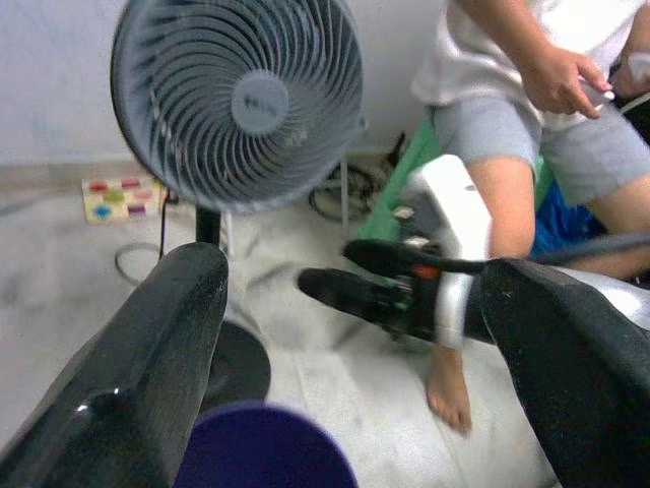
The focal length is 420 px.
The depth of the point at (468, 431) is 92.9 cm.
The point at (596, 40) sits 72.0 cm from the camera.
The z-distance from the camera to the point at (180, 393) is 7.1 cm.
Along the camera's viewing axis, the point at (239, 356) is 89.8 cm out.
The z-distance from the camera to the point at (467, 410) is 92.2 cm.
